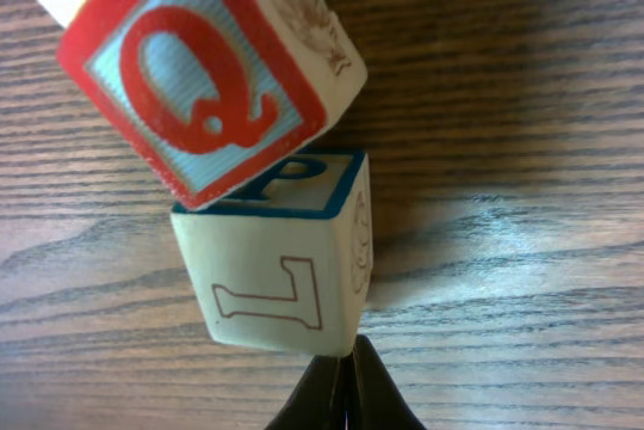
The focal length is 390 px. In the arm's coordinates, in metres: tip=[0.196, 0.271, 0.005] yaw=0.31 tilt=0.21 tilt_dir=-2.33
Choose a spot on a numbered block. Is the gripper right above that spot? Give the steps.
Numbered block: at (274, 245)
Where the gripper would land: (354, 311)
Offset right in the picture ≈ -0.009 m
Offset up in the picture ≈ 0.041 m
Picture right, in the arm's axes = (cos(yaw), sin(yaw)) = (cos(0.31), sin(0.31)) = (0.952, 0.305)
Picture up, in the arm's axes = (-sin(yaw), cos(yaw)) = (-0.305, 0.952)
Move = offset right * picture right + offset up * picture up = -0.009 * (0.952, 0.305) + 0.041 * (-0.305, 0.952) = (-0.021, 0.036) m
Target = tip + move = (0.196, 0.271) + (-0.021, 0.036) = (0.175, 0.307) m
Distance to move = sqrt((-0.021)^2 + 0.036^2) = 0.042 m
Lined up (within 0.02 m)? 0.042 >= 0.02, so no
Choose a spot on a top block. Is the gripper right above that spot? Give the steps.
Top block: at (222, 79)
Where the gripper would land: (354, 311)
Offset right in the picture ≈ -0.013 m
Offset up in the picture ≈ 0.067 m
Picture right, in the arm's axes = (cos(yaw), sin(yaw)) = (cos(0.31), sin(0.31)) = (0.952, 0.305)
Picture up, in the arm's axes = (-sin(yaw), cos(yaw)) = (-0.305, 0.952)
Move = offset right * picture right + offset up * picture up = -0.013 * (0.952, 0.305) + 0.067 * (-0.305, 0.952) = (-0.033, 0.060) m
Target = tip + move = (0.196, 0.271) + (-0.033, 0.060) = (0.163, 0.331) m
Distance to move = sqrt((-0.033)^2 + 0.060^2) = 0.068 m
Lined up (within 0.02 m)? 0.068 >= 0.02, so no
